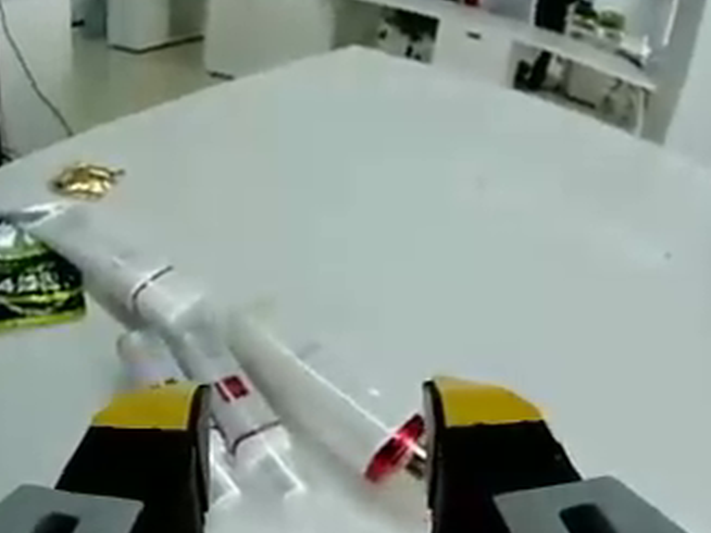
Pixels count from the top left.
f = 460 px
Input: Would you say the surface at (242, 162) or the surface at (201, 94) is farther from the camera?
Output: the surface at (201, 94)
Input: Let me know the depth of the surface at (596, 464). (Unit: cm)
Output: about 25.8 centimetres
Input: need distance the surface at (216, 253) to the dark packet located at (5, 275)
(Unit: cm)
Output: about 17.8 centimetres
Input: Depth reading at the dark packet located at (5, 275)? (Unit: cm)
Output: about 28.1 centimetres
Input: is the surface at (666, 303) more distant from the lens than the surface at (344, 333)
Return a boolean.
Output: true
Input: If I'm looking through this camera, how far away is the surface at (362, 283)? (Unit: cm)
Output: about 36.9 centimetres
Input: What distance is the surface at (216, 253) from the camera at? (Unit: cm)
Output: about 36.6 centimetres
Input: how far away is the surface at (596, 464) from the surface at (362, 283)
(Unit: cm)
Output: about 22.9 centimetres
